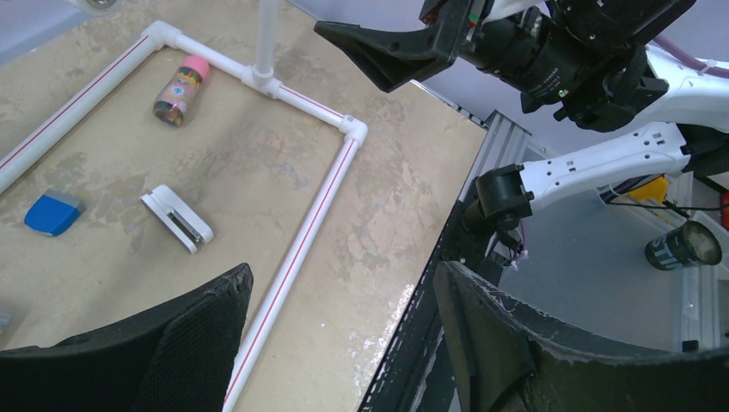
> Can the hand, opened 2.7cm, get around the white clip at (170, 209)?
no
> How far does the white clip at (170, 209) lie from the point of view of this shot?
49.5cm
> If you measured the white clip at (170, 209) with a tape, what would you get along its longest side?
9.8cm
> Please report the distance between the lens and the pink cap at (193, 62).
59.4cm
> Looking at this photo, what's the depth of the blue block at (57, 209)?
46.0cm
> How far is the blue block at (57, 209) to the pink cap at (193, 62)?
29.5cm
